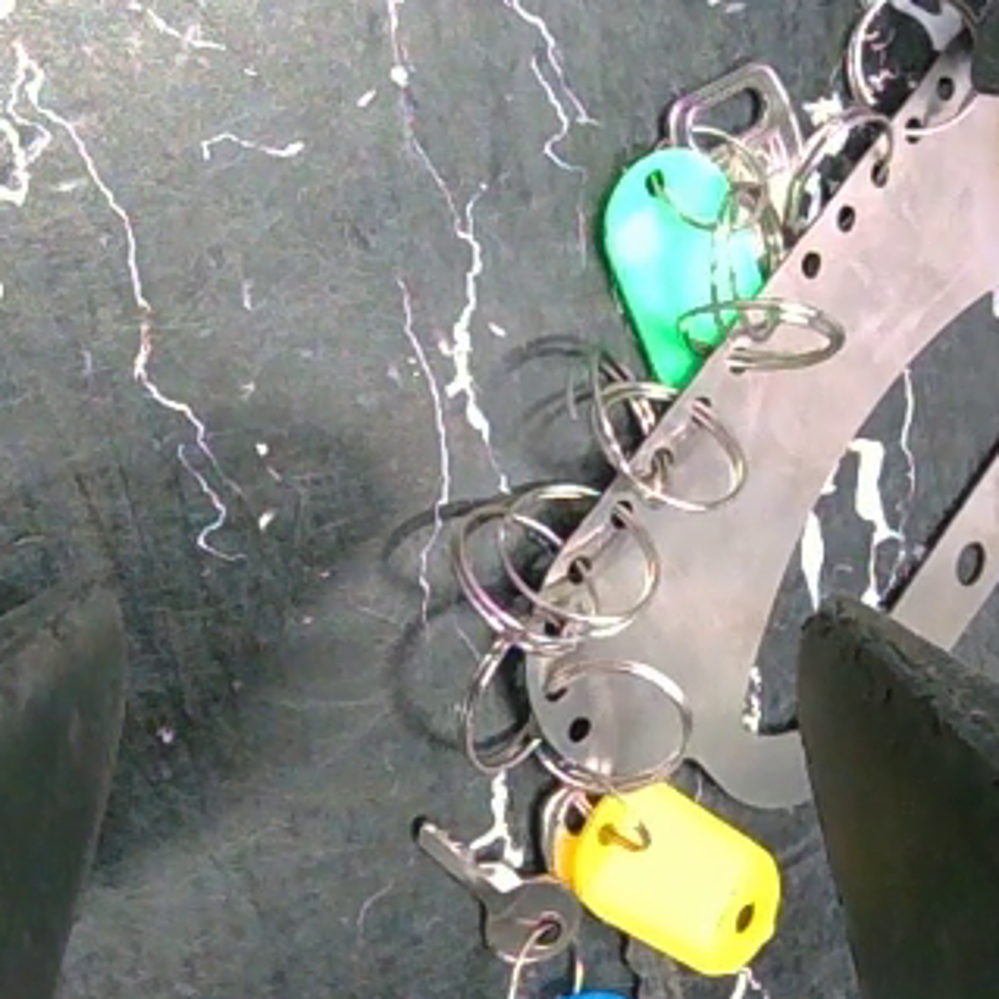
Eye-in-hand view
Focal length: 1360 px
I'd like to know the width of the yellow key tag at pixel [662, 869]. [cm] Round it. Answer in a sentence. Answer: The yellow key tag at pixel [662, 869] is approximately 2 cm in width.
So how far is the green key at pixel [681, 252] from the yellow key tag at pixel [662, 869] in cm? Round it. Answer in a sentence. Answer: The distance from the green key at pixel [681, 252] to the yellow key tag at pixel [662, 869] is 9 cm.
